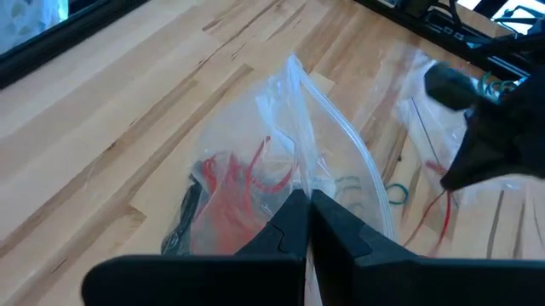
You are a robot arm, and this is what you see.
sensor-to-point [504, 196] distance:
0.376 m
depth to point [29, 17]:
1.093 m
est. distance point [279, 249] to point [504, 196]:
0.447 m
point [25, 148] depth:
0.284 m
